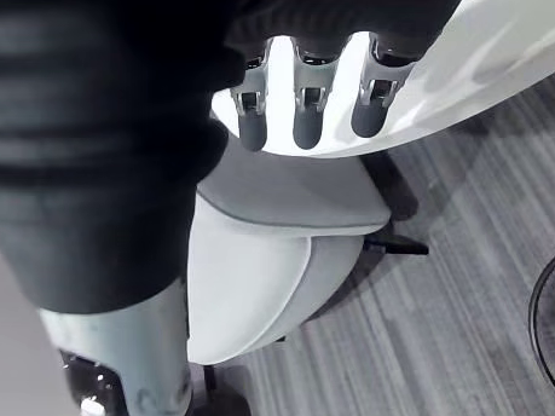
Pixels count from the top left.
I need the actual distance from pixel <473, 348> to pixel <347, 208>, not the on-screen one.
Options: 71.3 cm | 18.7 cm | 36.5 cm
36.5 cm
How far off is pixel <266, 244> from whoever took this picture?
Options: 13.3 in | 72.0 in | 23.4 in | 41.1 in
23.4 in
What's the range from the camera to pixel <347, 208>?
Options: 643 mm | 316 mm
643 mm
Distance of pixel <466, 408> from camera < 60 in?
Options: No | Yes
Yes
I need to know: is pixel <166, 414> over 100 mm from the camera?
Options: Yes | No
No
